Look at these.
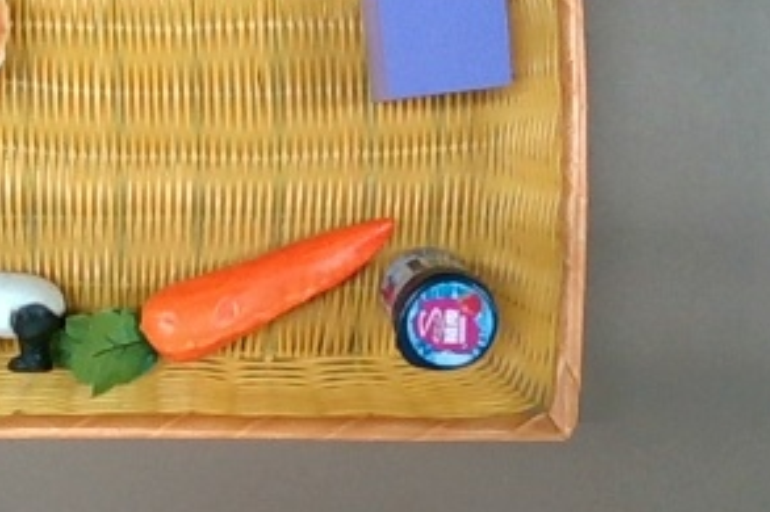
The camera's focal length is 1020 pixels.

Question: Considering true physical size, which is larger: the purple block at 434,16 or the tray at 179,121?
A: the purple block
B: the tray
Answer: B

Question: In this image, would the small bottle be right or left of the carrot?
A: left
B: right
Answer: B

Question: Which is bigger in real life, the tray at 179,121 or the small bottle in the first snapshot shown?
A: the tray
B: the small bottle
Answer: A

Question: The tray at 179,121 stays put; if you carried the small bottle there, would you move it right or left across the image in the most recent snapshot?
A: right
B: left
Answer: B

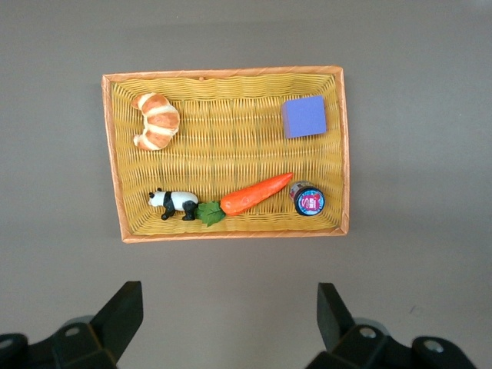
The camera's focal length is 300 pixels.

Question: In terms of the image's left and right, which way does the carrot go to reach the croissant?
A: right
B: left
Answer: B

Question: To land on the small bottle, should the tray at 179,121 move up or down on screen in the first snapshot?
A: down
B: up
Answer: A

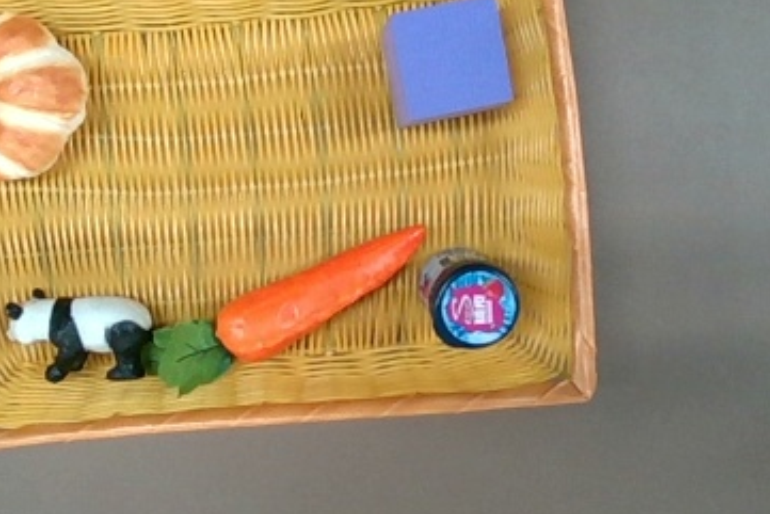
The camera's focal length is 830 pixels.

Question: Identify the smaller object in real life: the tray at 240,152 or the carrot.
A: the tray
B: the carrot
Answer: B

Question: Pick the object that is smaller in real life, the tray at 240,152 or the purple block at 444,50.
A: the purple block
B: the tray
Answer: A

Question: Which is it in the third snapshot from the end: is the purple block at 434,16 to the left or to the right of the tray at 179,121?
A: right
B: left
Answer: A

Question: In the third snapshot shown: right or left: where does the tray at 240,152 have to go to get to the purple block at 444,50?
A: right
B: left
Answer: A

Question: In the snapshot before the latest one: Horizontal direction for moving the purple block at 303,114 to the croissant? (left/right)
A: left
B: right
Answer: A

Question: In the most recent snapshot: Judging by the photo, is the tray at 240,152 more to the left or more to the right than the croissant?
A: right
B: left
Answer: A

